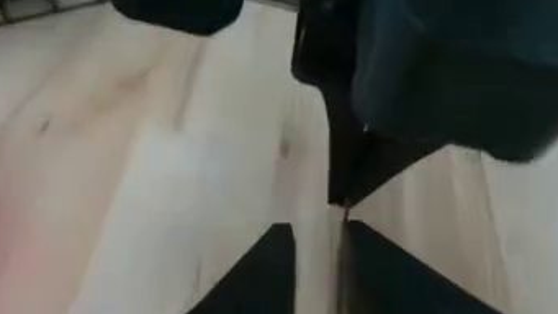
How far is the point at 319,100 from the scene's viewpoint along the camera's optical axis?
29.6 cm

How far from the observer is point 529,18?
0.107 metres

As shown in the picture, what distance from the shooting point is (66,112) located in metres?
0.266

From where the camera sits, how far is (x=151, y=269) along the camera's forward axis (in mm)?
216

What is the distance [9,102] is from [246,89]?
12.2cm

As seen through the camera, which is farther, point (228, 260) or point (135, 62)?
point (135, 62)

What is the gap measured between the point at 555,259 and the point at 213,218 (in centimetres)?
15.8

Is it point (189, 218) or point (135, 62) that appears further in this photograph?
point (135, 62)

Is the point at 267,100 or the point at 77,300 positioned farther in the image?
the point at 267,100

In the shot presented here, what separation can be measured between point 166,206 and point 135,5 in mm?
103

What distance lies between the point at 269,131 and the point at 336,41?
110mm

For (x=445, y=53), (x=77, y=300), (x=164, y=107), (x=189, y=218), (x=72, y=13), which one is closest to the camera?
(x=445, y=53)

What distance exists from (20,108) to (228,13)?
15.6 centimetres

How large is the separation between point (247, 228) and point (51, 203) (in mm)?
86

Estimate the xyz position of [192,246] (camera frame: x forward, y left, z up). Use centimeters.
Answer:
(22.5, 3.7, -3.8)

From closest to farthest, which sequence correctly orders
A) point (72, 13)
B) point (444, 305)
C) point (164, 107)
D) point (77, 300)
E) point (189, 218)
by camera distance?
1. point (444, 305)
2. point (77, 300)
3. point (189, 218)
4. point (164, 107)
5. point (72, 13)

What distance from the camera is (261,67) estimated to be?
30.7cm

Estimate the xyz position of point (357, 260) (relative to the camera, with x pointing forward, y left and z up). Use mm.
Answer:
(89, -13, -17)

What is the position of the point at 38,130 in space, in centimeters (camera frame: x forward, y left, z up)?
(25.6, 11.7, 1.3)

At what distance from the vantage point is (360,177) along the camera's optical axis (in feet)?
0.718

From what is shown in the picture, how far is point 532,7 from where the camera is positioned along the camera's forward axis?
10.9 cm

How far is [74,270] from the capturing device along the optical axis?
212 mm

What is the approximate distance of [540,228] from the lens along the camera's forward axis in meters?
0.254
